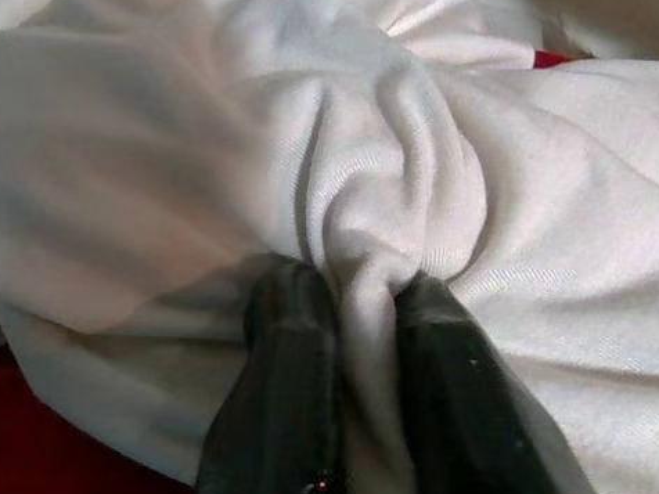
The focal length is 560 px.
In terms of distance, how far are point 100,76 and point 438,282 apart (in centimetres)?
7.5

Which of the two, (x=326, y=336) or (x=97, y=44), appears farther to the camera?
(x=97, y=44)

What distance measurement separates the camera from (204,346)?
0.092m

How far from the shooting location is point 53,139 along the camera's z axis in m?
0.101

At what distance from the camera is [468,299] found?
9.6 centimetres

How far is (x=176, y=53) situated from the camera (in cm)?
11.3

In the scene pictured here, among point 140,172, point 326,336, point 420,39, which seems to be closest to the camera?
point 326,336

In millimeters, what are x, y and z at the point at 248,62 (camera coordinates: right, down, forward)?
(-17, -38, 117)

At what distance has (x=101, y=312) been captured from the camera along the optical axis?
0.313ft

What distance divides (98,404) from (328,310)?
4.3 cm

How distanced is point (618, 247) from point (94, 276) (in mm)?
95

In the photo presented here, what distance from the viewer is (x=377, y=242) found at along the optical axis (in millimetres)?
91

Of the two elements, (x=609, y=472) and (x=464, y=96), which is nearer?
(x=609, y=472)

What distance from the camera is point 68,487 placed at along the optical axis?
0.306 ft

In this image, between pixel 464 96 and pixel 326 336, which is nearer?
pixel 326 336

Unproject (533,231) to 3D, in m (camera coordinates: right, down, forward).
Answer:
(0.037, -0.003, 0.103)

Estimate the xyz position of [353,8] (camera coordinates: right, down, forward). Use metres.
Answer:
(0.005, -0.054, 0.128)

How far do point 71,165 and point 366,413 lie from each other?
2.69 inches

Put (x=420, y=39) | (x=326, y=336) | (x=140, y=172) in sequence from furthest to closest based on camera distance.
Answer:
(x=420, y=39)
(x=140, y=172)
(x=326, y=336)

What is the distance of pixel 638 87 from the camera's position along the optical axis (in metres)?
0.136

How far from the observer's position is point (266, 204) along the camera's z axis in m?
0.097

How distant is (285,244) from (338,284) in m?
0.013

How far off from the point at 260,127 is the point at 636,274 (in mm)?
73
